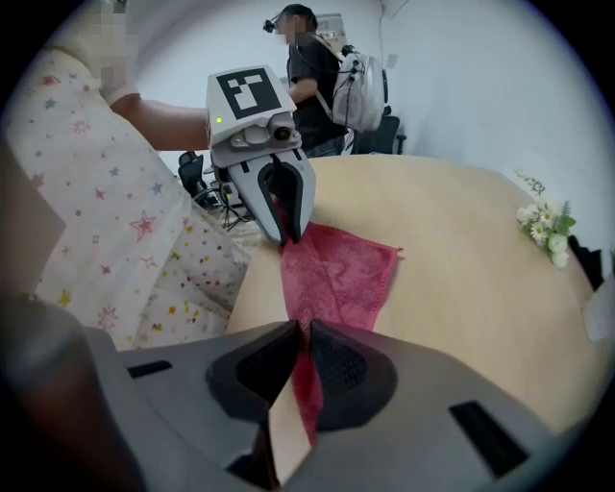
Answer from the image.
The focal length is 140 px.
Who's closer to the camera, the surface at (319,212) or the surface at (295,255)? Of the surface at (319,212) and the surface at (295,255), the camera is closer to the surface at (295,255).
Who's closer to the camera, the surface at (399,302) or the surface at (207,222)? Of the surface at (399,302) and the surface at (207,222), the camera is closer to the surface at (399,302).
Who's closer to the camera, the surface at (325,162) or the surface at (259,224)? Of the surface at (325,162) and the surface at (259,224), the camera is closer to the surface at (259,224).
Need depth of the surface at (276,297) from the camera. The z-distance from the camera to the surface at (276,297) is 142 mm.
